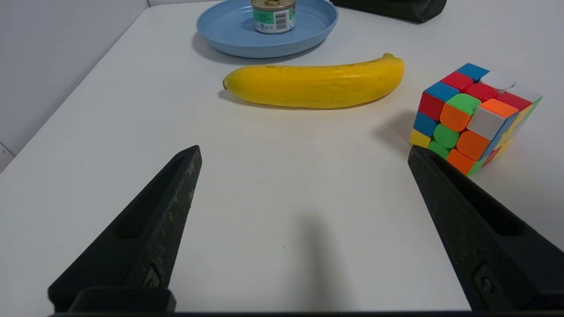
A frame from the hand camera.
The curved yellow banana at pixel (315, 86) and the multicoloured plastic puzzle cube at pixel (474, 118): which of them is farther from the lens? curved yellow banana
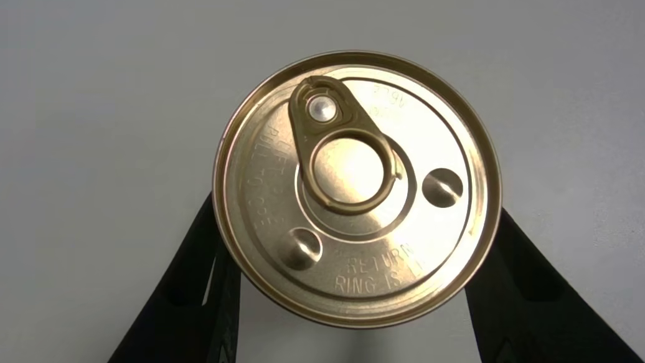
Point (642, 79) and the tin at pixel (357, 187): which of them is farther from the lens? point (642, 79)
